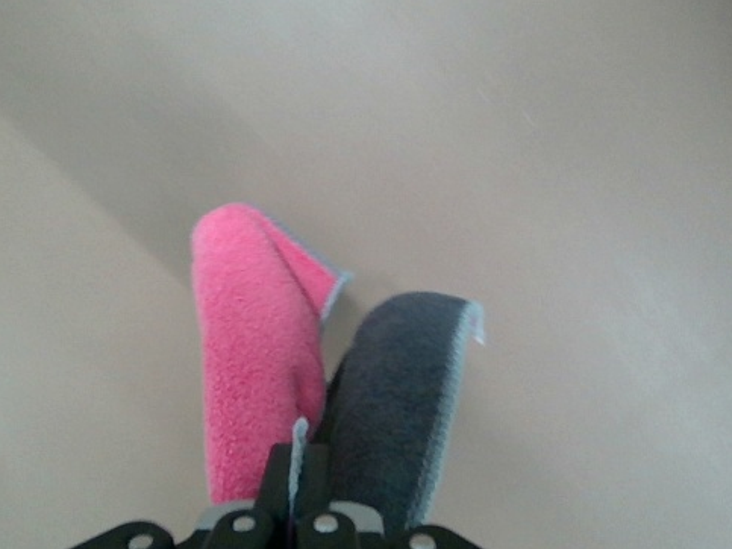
Which is at a greater distance from the camera, the towel @ x=255, y=357 or point x=111, y=301?
point x=111, y=301
What's the camera depth reading for point x=591, y=516? Measure in millimetres. A rough figure will do. Digits only.
535
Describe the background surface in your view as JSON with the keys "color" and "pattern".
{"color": "beige-gray", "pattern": "plain"}
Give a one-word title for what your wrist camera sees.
Towels
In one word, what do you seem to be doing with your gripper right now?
Grasping
